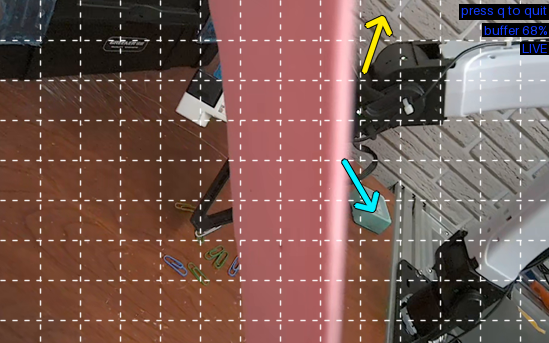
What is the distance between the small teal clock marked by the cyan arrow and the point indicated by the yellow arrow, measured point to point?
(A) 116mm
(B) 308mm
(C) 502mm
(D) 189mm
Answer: B
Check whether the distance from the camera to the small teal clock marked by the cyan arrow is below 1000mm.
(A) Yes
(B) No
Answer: A
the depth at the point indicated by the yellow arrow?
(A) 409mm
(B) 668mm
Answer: B
